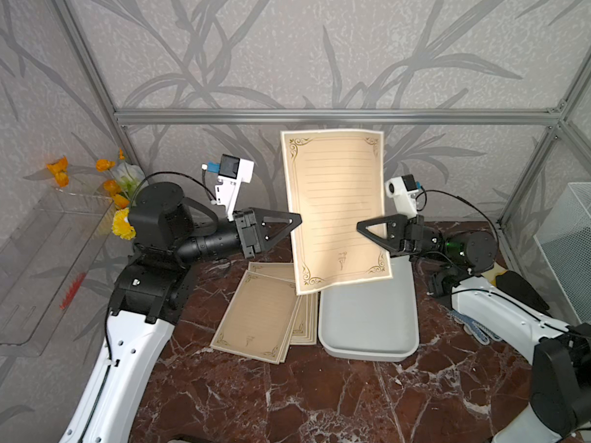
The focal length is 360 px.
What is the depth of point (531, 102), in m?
0.953
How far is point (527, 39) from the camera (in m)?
0.840
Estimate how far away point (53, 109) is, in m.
0.778
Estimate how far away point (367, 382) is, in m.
0.879
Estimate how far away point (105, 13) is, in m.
0.796
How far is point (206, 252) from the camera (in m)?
0.500
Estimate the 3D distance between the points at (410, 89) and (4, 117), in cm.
87.7
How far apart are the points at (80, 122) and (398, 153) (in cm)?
84.1
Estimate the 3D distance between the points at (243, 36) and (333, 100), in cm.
26.6
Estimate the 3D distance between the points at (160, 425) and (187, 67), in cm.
85.3
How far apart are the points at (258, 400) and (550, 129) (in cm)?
104.3
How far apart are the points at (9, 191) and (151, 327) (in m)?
0.492
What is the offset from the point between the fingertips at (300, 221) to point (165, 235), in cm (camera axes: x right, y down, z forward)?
-16.0, 2.5, -11.3
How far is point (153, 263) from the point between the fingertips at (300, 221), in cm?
21.5
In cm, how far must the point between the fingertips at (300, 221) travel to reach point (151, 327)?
25.1
